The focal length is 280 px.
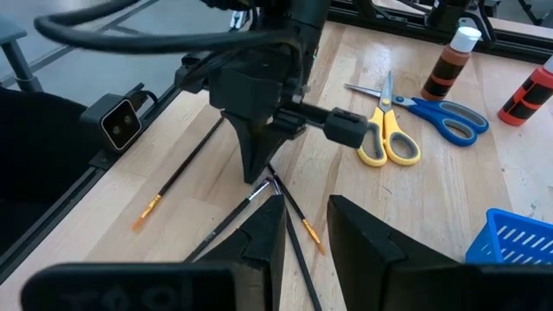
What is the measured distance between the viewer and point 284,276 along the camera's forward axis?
0.235 m

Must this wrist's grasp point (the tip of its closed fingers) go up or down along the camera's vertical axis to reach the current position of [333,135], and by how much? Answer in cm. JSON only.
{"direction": "up", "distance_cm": 3.6}

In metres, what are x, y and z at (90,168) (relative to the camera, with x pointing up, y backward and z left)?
(-0.012, -0.294, 0.200)

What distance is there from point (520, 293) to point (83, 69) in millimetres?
2255

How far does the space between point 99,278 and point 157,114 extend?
35.0cm

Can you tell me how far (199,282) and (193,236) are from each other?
0.235m

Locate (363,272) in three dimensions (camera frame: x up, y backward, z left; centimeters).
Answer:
(-2.9, -7.0, -2.2)

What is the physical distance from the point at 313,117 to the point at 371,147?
0.135 metres

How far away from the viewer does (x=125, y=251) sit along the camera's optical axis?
0.785 feet

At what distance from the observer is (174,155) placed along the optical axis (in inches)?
12.29

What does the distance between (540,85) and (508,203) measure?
0.166 m

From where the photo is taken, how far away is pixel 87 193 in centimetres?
27.5

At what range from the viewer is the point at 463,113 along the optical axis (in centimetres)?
39.1

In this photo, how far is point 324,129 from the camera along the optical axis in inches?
8.91

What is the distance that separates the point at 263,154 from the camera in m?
0.271

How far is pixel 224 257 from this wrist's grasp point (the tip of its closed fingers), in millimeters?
54

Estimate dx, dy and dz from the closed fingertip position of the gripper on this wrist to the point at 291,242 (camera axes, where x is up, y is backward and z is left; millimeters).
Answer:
(-59, -146, -2)

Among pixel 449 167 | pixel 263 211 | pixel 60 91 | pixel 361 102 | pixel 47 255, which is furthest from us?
pixel 60 91

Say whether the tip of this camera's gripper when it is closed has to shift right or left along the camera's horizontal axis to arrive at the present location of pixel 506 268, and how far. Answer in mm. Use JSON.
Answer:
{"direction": "right", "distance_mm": 18}

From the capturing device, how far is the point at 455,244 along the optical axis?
264mm

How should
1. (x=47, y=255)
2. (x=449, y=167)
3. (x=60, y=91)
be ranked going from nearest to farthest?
(x=47, y=255) → (x=449, y=167) → (x=60, y=91)

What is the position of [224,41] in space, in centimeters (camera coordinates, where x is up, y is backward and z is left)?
(6.2, -14.9, 2.9)

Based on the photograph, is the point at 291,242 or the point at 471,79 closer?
the point at 291,242

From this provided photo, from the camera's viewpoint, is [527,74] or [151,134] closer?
[151,134]

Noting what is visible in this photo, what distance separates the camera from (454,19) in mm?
504

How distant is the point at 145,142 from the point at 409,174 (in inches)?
12.05
